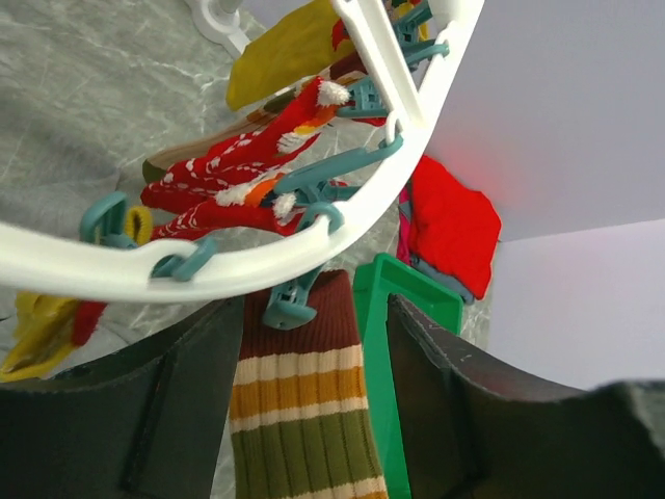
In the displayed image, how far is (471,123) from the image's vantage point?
0.709 meters

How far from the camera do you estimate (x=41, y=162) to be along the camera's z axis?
1.330 ft

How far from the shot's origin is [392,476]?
2.225ft

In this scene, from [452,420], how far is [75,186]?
454 millimetres

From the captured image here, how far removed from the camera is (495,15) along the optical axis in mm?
526

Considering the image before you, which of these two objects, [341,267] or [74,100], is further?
[341,267]

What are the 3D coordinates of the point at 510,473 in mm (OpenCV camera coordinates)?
(25, 30, 55)

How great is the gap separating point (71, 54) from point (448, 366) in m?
0.524

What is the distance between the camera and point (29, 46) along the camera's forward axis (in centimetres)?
41.2

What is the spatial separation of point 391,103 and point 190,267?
0.106m

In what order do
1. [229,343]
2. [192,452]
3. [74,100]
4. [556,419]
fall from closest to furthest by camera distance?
[556,419] → [192,452] → [229,343] → [74,100]

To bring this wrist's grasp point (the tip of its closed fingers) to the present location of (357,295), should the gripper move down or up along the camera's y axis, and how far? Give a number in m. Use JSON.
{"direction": "down", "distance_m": 0.051}

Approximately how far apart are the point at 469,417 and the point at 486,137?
2.478 ft

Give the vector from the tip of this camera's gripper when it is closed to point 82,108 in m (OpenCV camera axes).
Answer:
(-0.264, -0.173, 0.288)

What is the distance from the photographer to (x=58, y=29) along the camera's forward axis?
16.96 inches

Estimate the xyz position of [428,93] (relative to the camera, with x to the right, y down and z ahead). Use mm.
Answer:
(43, -70, 179)

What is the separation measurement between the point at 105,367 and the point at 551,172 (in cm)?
85.3

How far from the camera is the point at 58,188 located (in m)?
0.401

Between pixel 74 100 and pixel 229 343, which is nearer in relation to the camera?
pixel 229 343

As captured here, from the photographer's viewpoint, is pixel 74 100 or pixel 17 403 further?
pixel 74 100

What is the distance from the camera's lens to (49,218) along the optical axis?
37.8 cm

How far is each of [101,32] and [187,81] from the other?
4.09 inches

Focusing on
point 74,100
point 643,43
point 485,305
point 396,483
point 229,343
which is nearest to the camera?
point 229,343

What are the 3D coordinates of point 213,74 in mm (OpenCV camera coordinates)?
(-159, -241, 548)

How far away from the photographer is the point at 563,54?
1.809 feet

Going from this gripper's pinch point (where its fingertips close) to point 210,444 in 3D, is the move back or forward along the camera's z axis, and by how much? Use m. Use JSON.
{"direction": "back", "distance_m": 0.037}

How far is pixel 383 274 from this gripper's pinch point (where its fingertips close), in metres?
0.560
